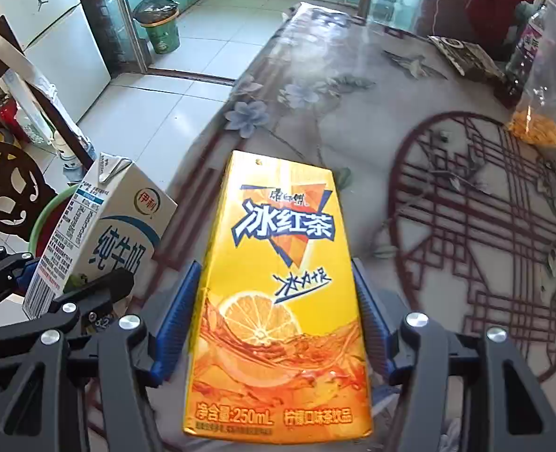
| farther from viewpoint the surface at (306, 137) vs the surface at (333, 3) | surface at (333, 3) |
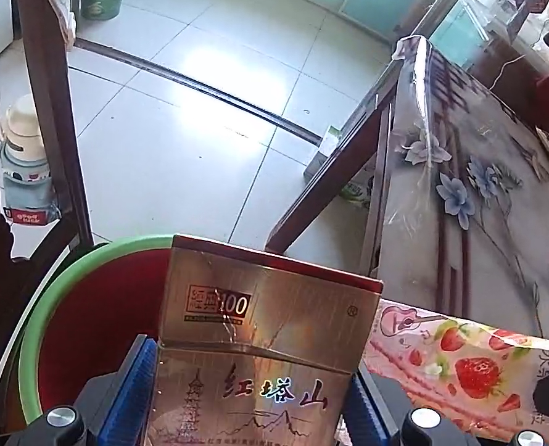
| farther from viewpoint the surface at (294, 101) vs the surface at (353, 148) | surface at (294, 101) |
